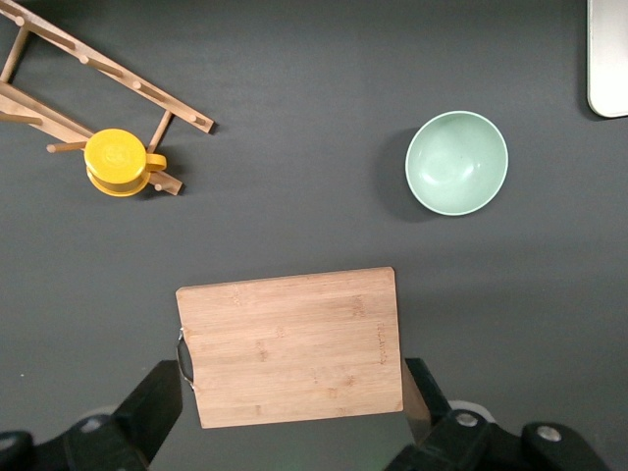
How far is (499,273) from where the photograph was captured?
58.0cm

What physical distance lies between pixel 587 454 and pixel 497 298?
54.4cm

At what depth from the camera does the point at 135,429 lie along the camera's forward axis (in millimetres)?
114

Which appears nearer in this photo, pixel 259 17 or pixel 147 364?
pixel 259 17

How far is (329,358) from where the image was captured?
59.2 centimetres

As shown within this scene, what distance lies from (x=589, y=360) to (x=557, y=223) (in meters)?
0.236

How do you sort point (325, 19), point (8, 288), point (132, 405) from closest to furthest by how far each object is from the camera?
point (132, 405) < point (325, 19) < point (8, 288)

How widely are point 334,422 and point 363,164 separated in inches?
16.59

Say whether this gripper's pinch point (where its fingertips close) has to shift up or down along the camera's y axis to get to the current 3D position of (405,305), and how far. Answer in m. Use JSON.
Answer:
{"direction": "down", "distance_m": 0.040}

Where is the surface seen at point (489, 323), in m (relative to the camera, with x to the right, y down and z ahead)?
(0.271, 0.132, 0.595)

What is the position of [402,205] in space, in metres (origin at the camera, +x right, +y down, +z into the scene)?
(0.127, -0.050, 0.562)

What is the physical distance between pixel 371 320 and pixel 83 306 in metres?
0.451

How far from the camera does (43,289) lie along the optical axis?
59.0 centimetres

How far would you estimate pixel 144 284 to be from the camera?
58.7 centimetres

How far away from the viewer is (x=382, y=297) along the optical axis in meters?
0.573

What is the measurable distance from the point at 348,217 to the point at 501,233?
9.13 inches

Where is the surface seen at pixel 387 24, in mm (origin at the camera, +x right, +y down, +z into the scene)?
(96, -295, 517)

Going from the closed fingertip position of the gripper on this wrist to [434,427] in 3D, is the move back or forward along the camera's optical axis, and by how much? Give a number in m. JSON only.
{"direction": "back", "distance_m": 0.054}

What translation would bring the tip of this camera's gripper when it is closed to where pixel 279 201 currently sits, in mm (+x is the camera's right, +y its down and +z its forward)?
(-45, -118, 398)

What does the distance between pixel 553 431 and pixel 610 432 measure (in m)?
0.734

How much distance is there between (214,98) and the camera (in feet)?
1.758

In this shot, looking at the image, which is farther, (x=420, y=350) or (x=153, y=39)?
(x=420, y=350)

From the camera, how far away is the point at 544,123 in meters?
0.539

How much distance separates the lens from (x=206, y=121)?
522 millimetres

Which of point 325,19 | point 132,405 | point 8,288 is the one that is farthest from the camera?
point 8,288

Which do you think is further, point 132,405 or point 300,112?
point 300,112

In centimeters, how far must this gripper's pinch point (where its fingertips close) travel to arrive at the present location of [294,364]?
45.2
